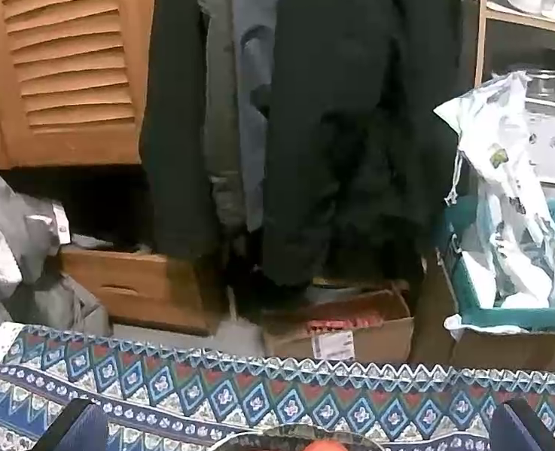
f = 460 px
Prompt: Which is further into the scene, point x=44, y=377 or point x=189, y=126? Reply in plain English.
Response: My answer is point x=189, y=126.

Prompt: What's the range from the camera to point x=328, y=108? Reply in plain English.
Response: It's roughly 554 mm from the lens.

Prompt: How far from the camera would you say point x=284, y=59 is? Reply in plain English.
Response: Its depth is about 550 mm.

Prompt: Report the point-to-point distance between point x=284, y=59 and point x=44, y=377. Reply in plain English.
Response: Best guess: 476 mm.

Prompt: Distance of point x=328, y=108 relative to point x=3, y=268? Reply in plain English.
Response: Roughly 526 mm.

Prompt: Does point x=213, y=117 sit beyond the 340 mm mark from the camera?
Response: Yes.

